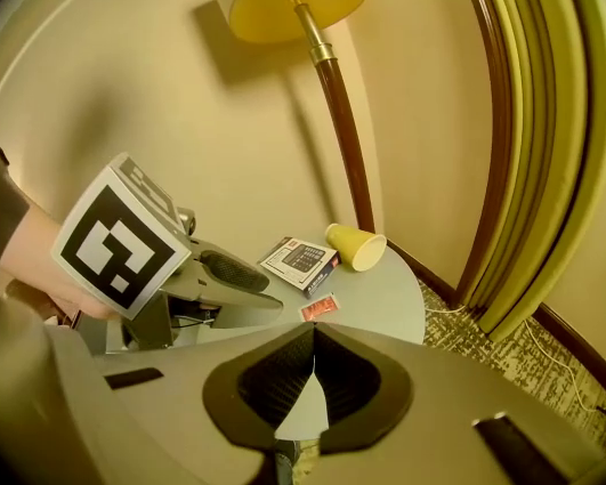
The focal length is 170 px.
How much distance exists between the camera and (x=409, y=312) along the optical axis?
252 millimetres

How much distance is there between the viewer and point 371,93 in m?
0.579

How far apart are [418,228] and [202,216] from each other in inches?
39.85

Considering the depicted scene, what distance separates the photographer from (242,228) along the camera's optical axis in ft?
2.597

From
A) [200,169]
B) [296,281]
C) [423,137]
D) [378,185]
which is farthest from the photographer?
[378,185]

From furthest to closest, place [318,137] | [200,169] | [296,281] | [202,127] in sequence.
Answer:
1. [318,137]
2. [200,169]
3. [202,127]
4. [296,281]

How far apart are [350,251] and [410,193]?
58.1 cm

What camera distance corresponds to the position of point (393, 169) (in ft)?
2.371

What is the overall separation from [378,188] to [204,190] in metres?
0.877

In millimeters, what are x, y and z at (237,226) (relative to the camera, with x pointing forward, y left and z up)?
(779, 305, 73)

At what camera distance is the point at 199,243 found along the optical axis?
7.12 inches

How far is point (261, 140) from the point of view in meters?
0.626

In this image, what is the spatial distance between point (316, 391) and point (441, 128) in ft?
2.469

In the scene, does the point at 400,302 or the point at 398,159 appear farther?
the point at 398,159

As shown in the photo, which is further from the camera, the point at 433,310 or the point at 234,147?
the point at 433,310

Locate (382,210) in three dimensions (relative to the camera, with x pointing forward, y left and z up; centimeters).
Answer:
(97.1, -48.7, 19.3)

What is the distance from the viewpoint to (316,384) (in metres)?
0.215

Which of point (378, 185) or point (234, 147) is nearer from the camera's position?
point (234, 147)

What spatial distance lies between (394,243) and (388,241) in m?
0.049

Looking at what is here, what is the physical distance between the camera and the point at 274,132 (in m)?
0.623

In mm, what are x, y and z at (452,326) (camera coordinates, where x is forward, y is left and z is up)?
(583, -673, -397)

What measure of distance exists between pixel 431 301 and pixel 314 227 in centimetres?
72.4

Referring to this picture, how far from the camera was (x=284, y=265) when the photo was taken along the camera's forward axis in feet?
1.302
